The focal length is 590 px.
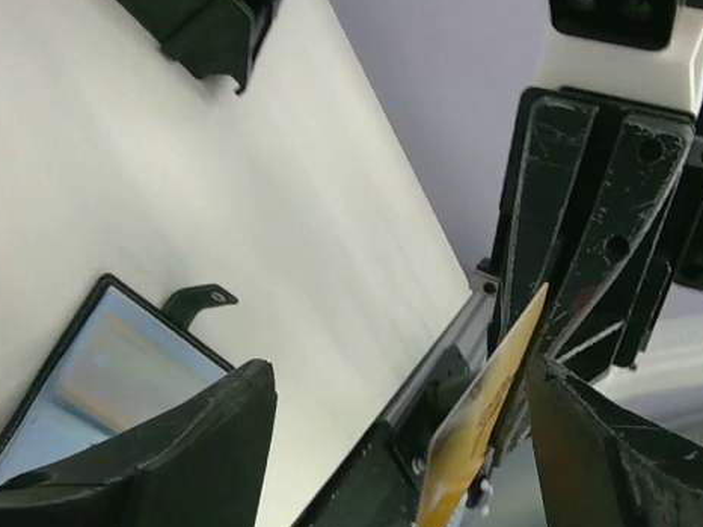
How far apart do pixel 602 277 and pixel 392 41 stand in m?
0.666

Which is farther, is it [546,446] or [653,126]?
[653,126]

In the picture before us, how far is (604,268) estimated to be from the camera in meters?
0.189

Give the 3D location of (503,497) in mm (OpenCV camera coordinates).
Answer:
(167, 258, 625)

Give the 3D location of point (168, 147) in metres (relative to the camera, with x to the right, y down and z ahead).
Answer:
(-0.128, -0.081, 0.430)

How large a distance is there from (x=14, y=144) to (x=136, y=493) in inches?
12.59

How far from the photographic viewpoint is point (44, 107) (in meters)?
0.360

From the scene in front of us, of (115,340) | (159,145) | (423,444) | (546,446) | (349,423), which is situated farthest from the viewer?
(423,444)

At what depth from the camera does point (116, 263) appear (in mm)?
357

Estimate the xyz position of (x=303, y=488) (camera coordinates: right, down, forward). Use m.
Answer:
(-0.033, 0.157, 0.405)

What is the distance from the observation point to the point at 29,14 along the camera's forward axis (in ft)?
1.242

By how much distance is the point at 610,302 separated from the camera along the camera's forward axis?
21.5 cm

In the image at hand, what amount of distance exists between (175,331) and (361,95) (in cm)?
45.3

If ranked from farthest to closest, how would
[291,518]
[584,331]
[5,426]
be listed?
[291,518] > [5,426] > [584,331]

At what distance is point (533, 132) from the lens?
0.203m

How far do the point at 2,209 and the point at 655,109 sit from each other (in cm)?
30.8

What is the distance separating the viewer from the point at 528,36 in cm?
71.5

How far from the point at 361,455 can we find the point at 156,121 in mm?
292

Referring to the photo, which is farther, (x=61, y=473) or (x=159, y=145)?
(x=159, y=145)

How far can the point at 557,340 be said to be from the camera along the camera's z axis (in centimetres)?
18.8

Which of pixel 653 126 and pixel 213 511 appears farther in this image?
pixel 653 126

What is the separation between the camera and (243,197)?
475 millimetres

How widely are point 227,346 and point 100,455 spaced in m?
0.318
